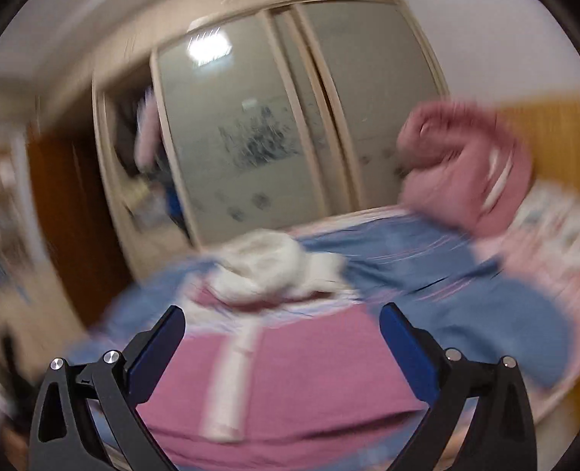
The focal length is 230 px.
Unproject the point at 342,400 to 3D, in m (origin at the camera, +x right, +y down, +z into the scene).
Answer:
(0.069, 0.210, 0.241)

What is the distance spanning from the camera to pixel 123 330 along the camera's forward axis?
1.723 feet

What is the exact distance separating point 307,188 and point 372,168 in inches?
15.70

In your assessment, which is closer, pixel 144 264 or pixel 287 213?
pixel 287 213

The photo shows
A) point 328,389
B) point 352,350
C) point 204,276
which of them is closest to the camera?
point 328,389

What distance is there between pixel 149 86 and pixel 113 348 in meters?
1.763

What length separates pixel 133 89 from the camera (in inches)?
49.59

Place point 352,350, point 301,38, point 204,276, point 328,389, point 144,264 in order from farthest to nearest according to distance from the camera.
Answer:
point 144,264
point 301,38
point 204,276
point 352,350
point 328,389

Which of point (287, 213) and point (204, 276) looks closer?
point (204, 276)

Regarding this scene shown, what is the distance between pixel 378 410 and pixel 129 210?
5.891ft

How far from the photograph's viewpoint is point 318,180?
4.161ft

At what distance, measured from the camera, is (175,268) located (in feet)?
3.379

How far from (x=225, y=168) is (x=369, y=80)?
100.8 cm

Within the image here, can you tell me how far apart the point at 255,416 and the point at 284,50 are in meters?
1.591

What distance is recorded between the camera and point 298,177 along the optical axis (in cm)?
127.3

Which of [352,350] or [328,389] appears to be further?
[352,350]

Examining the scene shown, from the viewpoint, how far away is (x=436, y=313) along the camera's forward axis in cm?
34.7

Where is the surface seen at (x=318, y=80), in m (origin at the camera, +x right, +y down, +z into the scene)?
(0.172, -0.897, 1.137)

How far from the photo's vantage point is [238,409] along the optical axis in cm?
27.0

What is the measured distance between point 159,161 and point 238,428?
1.608 meters

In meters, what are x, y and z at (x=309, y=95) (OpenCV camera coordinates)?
(0.114, -0.799, 1.166)

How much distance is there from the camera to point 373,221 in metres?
1.011

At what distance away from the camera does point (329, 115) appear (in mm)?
1197
